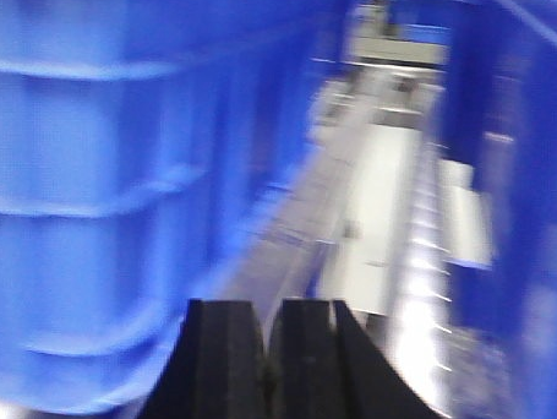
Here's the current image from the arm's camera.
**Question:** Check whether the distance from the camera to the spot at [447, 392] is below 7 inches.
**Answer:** no

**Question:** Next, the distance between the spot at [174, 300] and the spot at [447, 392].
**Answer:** 5.4 inches

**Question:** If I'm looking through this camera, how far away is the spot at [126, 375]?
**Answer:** 10.0 inches

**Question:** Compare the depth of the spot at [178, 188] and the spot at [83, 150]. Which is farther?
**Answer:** the spot at [178, 188]

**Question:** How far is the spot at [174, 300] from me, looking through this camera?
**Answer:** 10.8 inches

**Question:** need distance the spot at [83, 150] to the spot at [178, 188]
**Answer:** 2.0 inches

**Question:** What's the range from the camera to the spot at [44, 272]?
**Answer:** 9.1 inches

